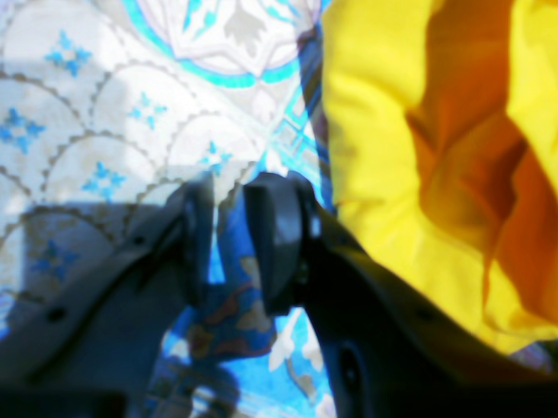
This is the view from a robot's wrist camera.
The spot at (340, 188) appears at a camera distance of 13.2 centimetres.
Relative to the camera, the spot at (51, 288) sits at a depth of 9.7 centimetres.
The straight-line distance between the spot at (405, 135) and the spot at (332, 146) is 2.7 centimetres.
